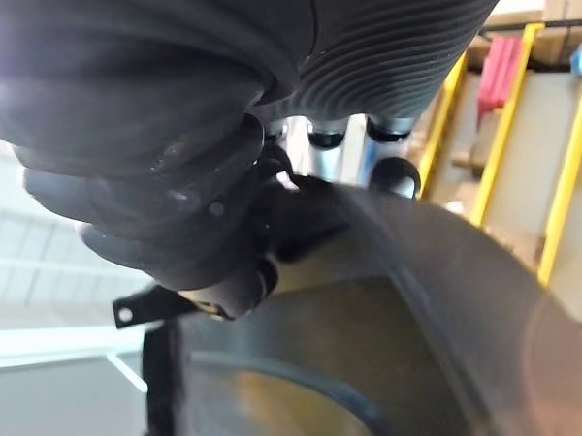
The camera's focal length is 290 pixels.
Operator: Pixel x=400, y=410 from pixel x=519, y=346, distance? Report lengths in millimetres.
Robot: 69 mm.
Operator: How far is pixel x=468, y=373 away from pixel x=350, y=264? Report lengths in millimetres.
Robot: 44 mm.
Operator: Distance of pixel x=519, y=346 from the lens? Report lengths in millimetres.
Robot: 76 mm.
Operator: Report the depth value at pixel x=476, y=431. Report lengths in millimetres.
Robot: 86 mm.
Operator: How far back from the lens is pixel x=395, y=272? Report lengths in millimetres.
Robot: 75 mm.
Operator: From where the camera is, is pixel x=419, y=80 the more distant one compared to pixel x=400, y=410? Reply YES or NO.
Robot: NO.
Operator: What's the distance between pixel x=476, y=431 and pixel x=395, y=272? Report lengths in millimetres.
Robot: 59 mm.
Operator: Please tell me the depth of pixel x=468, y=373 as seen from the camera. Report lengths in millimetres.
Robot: 68 mm.
